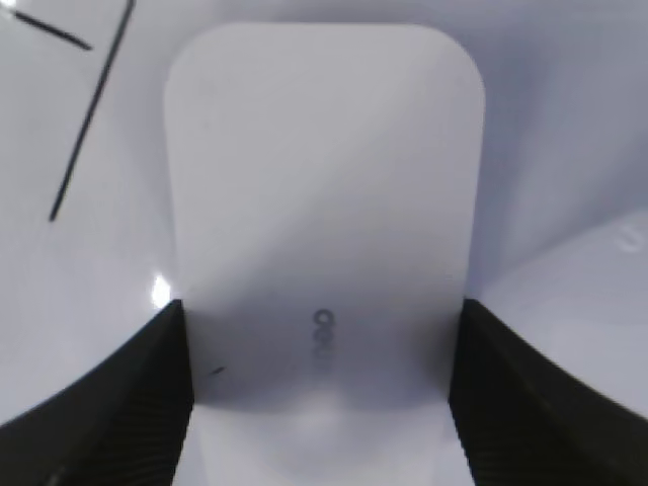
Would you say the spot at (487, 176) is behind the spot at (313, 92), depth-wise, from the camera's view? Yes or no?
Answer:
Yes.
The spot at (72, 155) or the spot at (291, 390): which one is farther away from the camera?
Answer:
spot at (72, 155)
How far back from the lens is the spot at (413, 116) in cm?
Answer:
9.5
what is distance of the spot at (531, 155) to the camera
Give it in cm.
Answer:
12.8
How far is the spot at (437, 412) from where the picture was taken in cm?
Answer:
11.9
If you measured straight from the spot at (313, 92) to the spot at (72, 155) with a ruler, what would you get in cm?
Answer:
7.9
